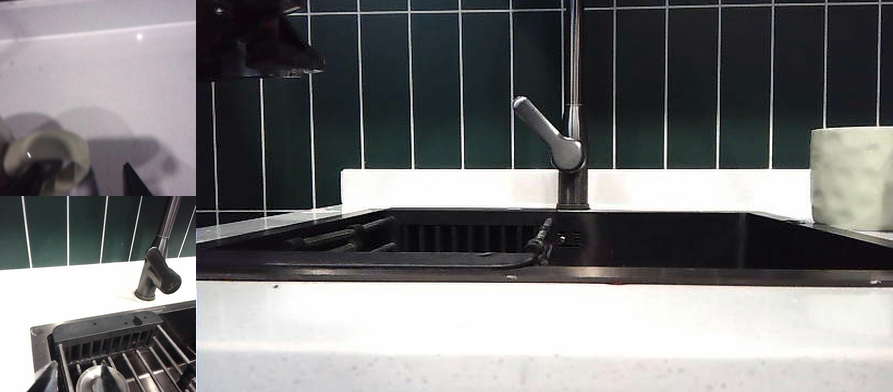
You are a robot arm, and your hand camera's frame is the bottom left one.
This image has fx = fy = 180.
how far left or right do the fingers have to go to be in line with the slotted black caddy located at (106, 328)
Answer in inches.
0.9in right

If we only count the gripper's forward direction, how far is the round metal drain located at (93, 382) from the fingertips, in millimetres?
roughly 133mm

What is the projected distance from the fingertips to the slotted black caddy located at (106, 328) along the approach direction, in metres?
roughly 0.196m

